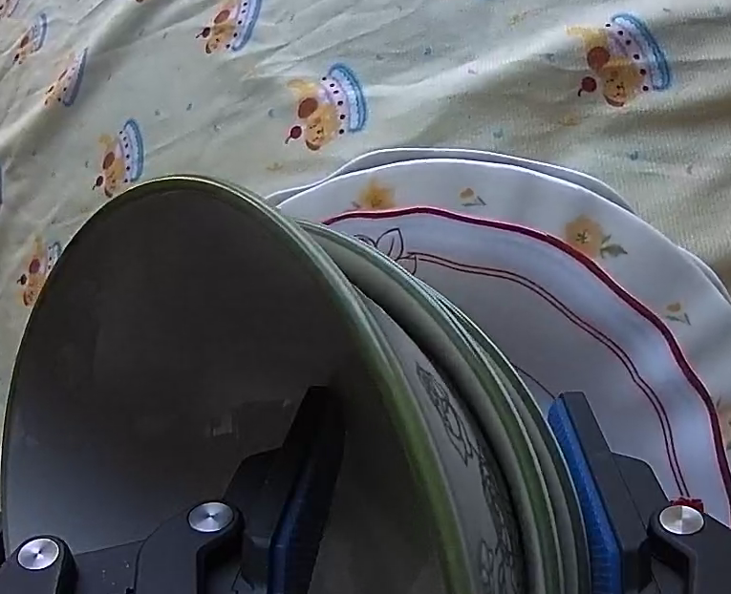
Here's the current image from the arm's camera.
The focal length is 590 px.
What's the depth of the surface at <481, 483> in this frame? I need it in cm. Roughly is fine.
Its depth is about 8 cm.
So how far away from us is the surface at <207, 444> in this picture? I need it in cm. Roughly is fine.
About 14 cm.
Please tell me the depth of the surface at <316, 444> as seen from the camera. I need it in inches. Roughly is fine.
4 in from the camera.
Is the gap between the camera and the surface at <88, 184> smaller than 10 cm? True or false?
False.
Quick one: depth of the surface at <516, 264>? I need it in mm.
The surface at <516, 264> sits about 147 mm away.
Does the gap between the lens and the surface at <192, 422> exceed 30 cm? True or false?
False.
